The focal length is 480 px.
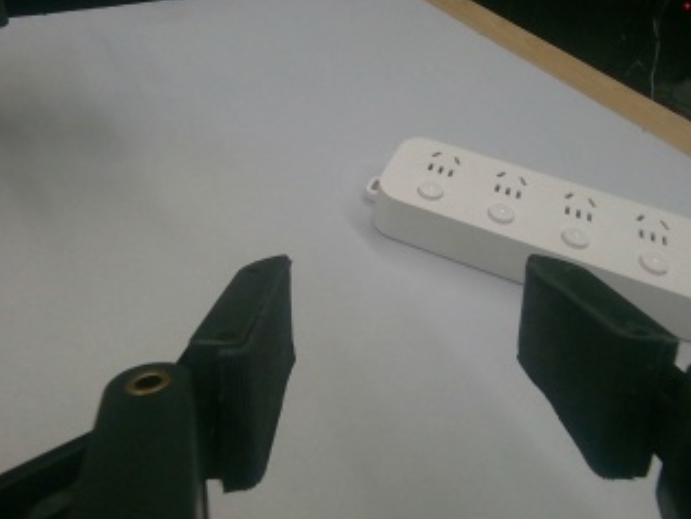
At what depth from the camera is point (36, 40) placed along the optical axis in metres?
0.419

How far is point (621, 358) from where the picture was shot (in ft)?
0.231

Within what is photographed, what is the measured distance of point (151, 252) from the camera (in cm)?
27.2

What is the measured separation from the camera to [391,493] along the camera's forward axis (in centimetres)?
19.7

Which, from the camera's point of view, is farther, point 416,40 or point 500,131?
point 416,40

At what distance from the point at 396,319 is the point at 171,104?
250 millimetres

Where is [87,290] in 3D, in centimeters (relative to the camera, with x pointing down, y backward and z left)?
(1.6, -25.1, 13.4)

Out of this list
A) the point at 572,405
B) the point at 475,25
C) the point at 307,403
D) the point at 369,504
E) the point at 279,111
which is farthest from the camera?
the point at 475,25

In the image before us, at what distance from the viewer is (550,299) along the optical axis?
0.292 ft

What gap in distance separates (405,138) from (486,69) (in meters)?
0.150

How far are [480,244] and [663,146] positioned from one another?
0.231 metres

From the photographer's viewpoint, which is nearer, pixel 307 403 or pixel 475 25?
pixel 307 403

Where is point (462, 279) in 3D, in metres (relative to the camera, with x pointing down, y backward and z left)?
(0.011, -0.277, -0.068)

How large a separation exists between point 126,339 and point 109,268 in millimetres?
50

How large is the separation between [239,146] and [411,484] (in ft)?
0.817

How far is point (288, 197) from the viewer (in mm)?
313

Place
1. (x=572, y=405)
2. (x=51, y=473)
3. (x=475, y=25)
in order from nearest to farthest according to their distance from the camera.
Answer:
(x=51, y=473), (x=572, y=405), (x=475, y=25)

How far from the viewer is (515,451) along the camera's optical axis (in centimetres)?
21.2

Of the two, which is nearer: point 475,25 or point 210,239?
point 210,239

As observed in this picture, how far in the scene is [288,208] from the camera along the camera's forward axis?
1.002 feet

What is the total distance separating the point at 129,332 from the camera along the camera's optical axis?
0.237 m

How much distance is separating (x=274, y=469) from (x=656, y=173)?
1.134ft

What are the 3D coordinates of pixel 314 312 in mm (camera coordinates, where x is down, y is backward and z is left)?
(28, -254, 16)
